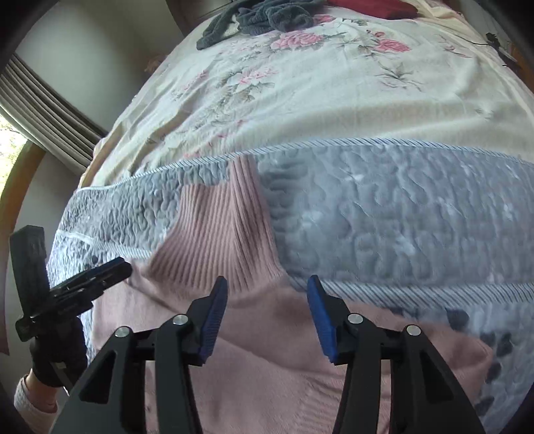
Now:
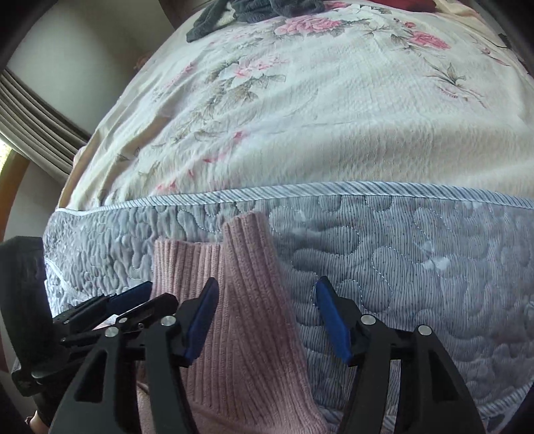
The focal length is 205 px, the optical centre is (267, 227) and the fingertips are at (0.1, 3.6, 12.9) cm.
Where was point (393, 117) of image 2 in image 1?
[336, 105]
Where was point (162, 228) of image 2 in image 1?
[187, 180]
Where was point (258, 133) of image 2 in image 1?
[252, 119]
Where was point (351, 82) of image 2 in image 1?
[316, 86]
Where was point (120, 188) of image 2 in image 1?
[151, 160]
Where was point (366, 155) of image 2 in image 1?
[314, 127]
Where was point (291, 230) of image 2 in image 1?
[269, 170]
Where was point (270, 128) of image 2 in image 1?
[260, 116]
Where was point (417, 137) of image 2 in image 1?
[345, 114]
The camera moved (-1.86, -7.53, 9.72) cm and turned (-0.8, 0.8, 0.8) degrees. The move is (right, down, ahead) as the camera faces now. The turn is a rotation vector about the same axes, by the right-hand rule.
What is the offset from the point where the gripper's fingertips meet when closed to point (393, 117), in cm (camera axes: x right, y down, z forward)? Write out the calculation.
In image 1: (336, 105)
Lens distortion: too large to triangulate
Estimated depth ~ 12.4 cm
Right of the camera ~ 10.1 cm
Down from the camera ~ -8.9 cm
From the fingertips = (right, down, depth) - fingertips = (10.1, -8.9, 12.4) - (0.1, 3.6, 12.9) = (10.0, -12.5, -0.5) cm
Between the fingers? no
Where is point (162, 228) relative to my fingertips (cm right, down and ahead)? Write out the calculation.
In image 1: (187, 180)
Lens distortion: too large to triangulate
Estimated depth ~ 19.4 cm
Right of the camera ~ -10.9 cm
Down from the camera ~ 0.1 cm
From the fingertips = (right, down, depth) - fingertips = (-10.9, 0.1, 19.4) - (0.1, 3.6, 12.9) = (-11.0, -3.5, 6.5) cm
Between the fingers? no
